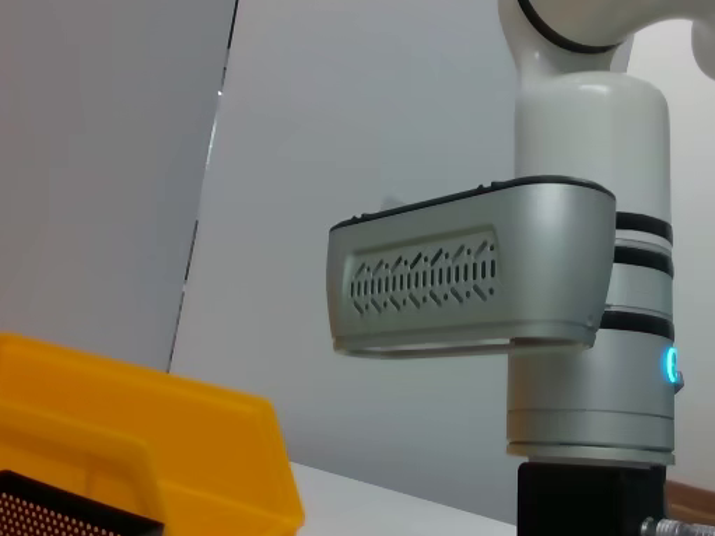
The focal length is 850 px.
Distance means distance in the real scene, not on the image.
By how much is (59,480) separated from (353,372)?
0.518 m

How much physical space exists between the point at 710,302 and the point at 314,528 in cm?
252.2

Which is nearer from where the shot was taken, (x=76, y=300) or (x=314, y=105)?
(x=76, y=300)

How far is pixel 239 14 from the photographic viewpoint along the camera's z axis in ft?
2.889

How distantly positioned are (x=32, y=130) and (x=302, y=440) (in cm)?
41.8

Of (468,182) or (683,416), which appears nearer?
(468,182)

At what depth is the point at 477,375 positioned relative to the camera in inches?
34.27

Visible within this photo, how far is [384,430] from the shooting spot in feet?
2.874

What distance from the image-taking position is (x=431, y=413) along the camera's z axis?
87.3cm

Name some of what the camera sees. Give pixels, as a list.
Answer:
- trash can [115,431]

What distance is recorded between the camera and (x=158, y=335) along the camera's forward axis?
2.780 ft

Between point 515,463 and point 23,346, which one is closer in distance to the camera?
point 23,346

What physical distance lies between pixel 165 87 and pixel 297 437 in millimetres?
370

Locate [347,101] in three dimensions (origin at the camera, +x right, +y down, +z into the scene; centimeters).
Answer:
(-1.0, -17.0, 87.5)

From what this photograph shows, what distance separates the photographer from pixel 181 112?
812mm

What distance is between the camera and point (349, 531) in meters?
0.657

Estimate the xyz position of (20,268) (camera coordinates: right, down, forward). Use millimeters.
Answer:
(-246, 0, 632)

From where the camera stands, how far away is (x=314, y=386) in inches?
34.62
